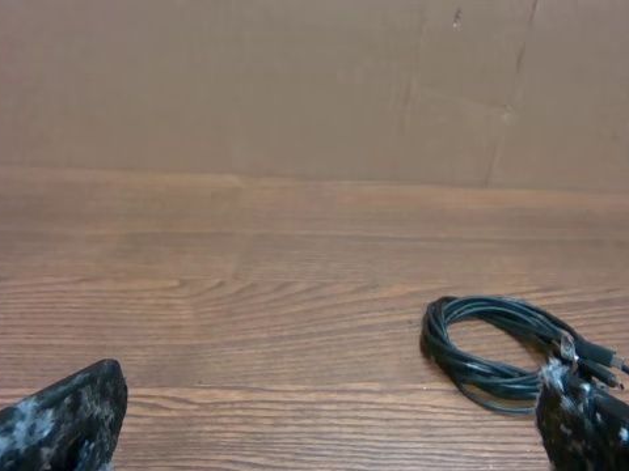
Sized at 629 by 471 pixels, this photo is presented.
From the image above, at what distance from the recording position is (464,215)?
546mm

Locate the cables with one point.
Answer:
(494,353)

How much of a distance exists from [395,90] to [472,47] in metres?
0.11

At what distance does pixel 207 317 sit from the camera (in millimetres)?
359

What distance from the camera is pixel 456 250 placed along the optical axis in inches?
18.47

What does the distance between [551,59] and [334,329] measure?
1.582 feet

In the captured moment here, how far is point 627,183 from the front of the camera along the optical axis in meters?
0.65

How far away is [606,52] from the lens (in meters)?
0.55

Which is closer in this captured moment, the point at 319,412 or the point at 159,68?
the point at 319,412

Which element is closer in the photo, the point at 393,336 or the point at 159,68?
the point at 393,336

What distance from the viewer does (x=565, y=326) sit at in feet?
1.10

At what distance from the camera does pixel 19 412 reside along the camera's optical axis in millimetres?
69

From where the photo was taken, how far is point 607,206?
0.60 meters

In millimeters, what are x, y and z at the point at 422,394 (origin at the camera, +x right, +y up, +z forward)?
(77, -113, 298)

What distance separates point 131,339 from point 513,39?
562mm

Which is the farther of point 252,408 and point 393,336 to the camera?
point 393,336

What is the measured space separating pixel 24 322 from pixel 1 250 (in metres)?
0.12

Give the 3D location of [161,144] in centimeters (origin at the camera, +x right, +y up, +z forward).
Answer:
(-20.5, 12.3, 58.5)
